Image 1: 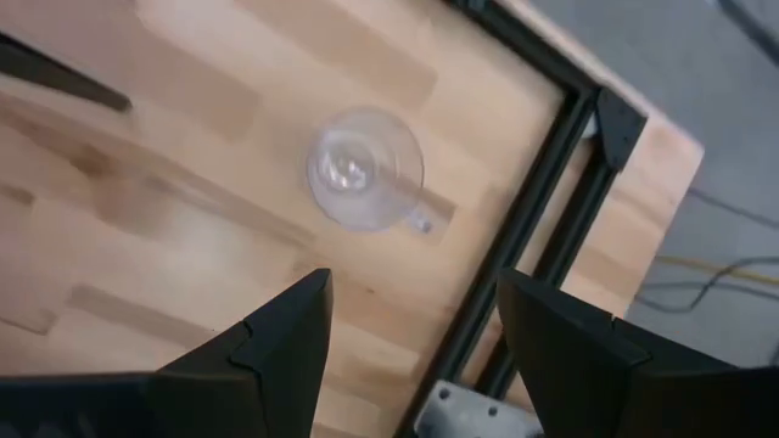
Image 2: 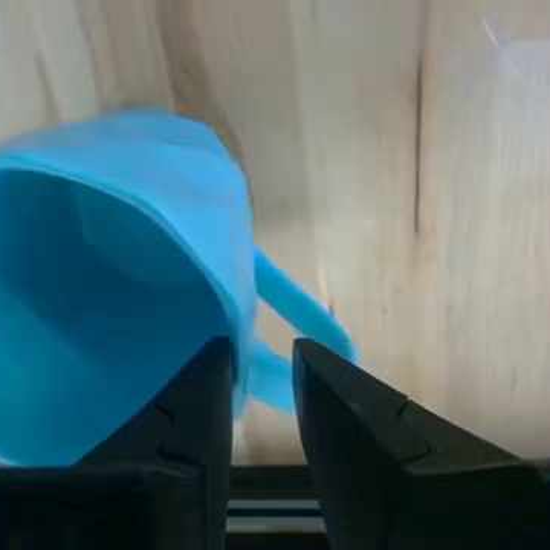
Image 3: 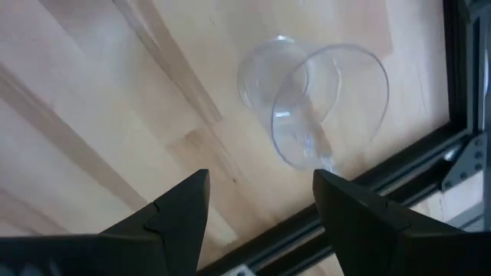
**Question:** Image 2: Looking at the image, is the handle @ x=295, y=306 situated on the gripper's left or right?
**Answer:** right

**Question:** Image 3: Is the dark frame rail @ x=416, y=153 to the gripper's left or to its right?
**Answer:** right

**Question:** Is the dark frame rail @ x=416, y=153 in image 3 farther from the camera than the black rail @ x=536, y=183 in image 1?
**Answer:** no

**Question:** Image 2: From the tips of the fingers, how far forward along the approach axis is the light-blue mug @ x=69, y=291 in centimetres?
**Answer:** approx. 6.0cm

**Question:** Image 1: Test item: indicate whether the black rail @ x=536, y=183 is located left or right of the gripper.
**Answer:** right

